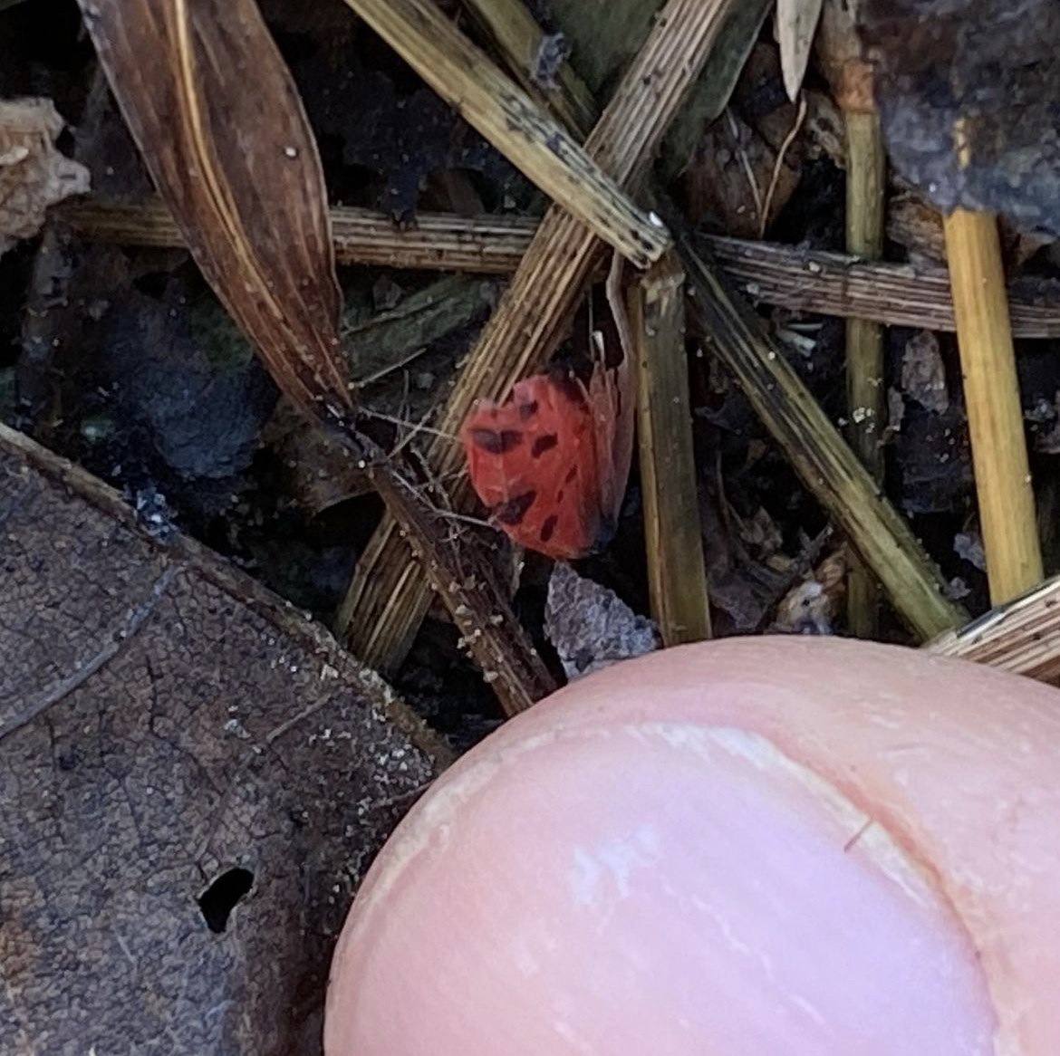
distance from camera to the broken stem piece at column 864, row 338: 5.4 cm
3D distance between the dry grass stem at column 993, row 406 and the broken stem piece at column 864, row 338: 0.4 cm
camera-to-dry grass stem at column 993, row 406 distance: 5.3 cm
the point at column 442, row 24 depth estimate: 5.2 cm
point-to-point distance the point at column 756, row 546–the point at column 316, row 293: 1.3 cm
distance from camera to the point at column 996, row 795: 4.3 cm
the point at column 996, row 795 / the point at column 442, row 24 distance: 2.2 cm
the point at column 756, row 546 depth value: 5.6 cm
